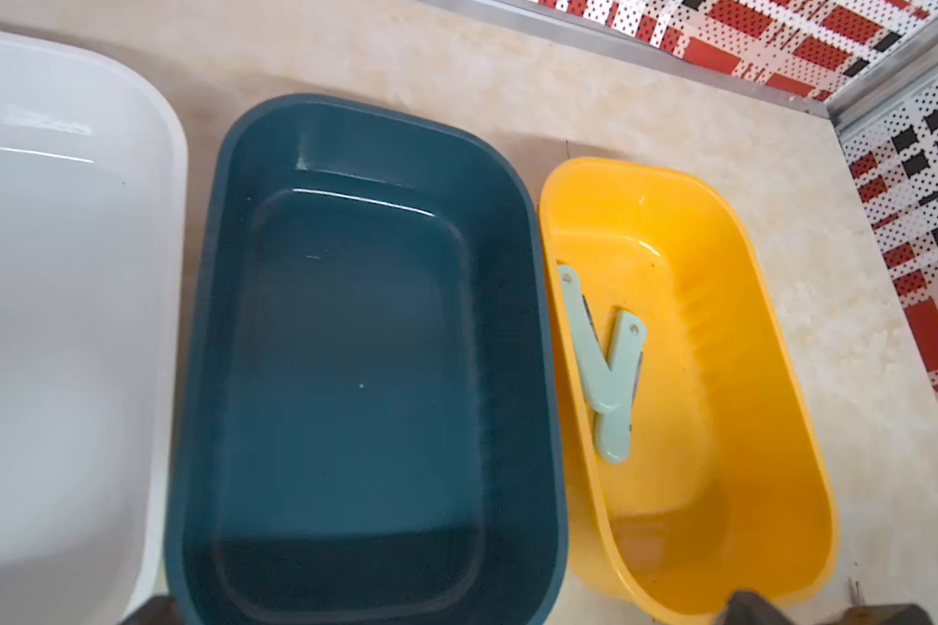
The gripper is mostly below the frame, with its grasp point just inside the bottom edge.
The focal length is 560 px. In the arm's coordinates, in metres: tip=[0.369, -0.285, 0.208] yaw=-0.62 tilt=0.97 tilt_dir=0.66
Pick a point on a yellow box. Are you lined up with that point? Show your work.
Yellow box: pixel (698, 521)
Where the gripper would land if lowered straight down: (287, 604)
Offset right in the picture ≈ 0.249 m
Offset up in the picture ≈ 0.043 m
Picture right, in the arm's axes = (cos(yaw), sin(yaw)) = (cos(-0.62), sin(-0.62)) = (0.814, -0.581)
Picture up, in the arm's axes = (-sin(yaw), cos(yaw)) = (0.581, 0.814)
Move = offset right × picture right + offset up × picture up = 0.249 × (0.814, -0.581) + 0.043 × (0.581, 0.814) = (0.228, -0.110) m
Target = tip + move = (0.369, -0.285) + (0.228, -0.110) = (0.597, -0.395) m
Distance to move = √(0.228² + (-0.110)²) = 0.253 m
Lined up (within 0.02 m)? 0.253 ≥ 0.02, so no
